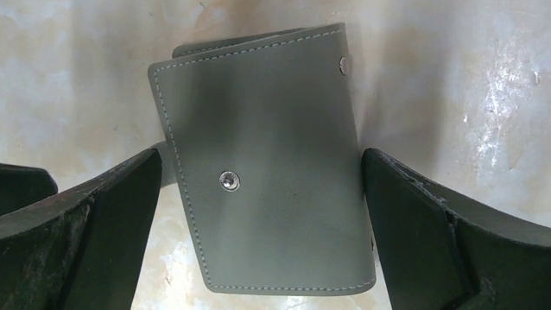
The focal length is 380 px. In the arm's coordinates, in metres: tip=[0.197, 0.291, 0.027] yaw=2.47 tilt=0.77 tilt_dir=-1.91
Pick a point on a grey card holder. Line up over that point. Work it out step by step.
Grey card holder: at (268, 155)
Going straight down, the gripper lands at: (261, 156)
Gap right in the picture ≈ 0.004 m
Gap up in the picture ≈ 0.002 m
Picture right, in the arm's axes = (cos(yaw), sin(yaw)) = (cos(2.47), sin(2.47)) = (-0.783, 0.622)
Picture up, in the arm's axes = (-sin(yaw), cos(yaw)) = (-0.622, -0.783)
Move = gap right * picture right + gap up * picture up = 0.004 * (-0.783, 0.622) + 0.002 * (-0.622, -0.783) = (-0.004, 0.001) m
New position = tip + move = (0.197, 0.291) + (-0.004, 0.001) = (0.193, 0.292) m
Length of the move = sqrt((-0.004)^2 + 0.001^2) = 0.004 m
Already lined up (within 0.02 m)? 0.004 < 0.02, so yes
